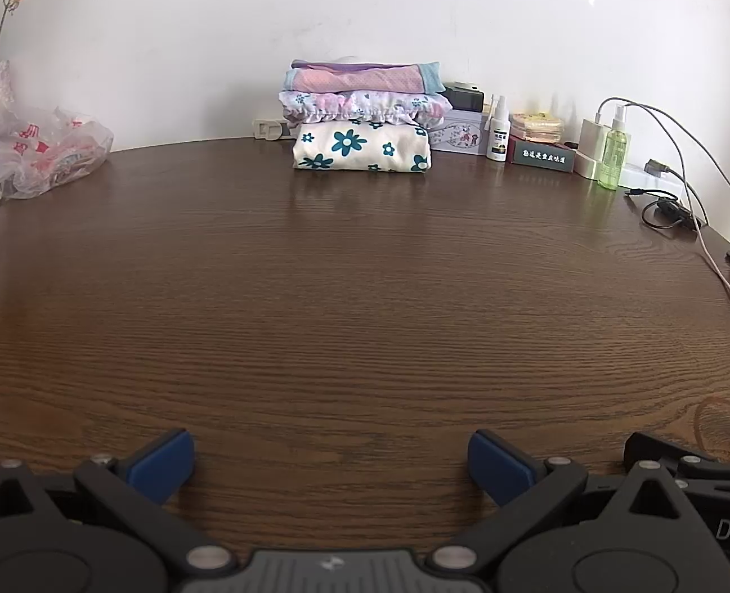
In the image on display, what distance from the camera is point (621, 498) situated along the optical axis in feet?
0.226

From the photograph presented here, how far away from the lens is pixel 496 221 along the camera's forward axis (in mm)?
375

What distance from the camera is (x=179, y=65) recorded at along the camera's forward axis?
56.8 centimetres

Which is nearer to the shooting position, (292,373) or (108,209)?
(292,373)

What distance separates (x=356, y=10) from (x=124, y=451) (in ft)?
2.088

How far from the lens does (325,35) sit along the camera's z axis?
0.553m

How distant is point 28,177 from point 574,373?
0.678 m

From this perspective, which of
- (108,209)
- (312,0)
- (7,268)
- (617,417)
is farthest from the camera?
(312,0)

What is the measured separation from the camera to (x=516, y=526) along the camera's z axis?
6.7 cm

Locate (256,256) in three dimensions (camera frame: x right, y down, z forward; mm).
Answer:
(-78, -30, 298)

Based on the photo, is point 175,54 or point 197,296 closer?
point 197,296

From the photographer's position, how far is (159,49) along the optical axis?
21.56 inches

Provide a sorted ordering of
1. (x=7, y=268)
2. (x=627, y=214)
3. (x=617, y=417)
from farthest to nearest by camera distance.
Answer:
1. (x=627, y=214)
2. (x=7, y=268)
3. (x=617, y=417)

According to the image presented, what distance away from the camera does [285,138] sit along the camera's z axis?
601 millimetres

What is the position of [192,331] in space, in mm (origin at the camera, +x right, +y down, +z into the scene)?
(-98, 19, 225)

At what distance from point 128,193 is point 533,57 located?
0.619 metres

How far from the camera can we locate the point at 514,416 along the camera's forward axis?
18.5 centimetres

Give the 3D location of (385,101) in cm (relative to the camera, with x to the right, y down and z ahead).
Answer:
(2.6, -21.9, 43.5)

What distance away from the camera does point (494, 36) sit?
53.8cm

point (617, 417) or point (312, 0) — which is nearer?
point (617, 417)

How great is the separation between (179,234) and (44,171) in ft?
1.155

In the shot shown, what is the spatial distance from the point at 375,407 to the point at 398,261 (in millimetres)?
136

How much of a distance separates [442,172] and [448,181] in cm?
3.0
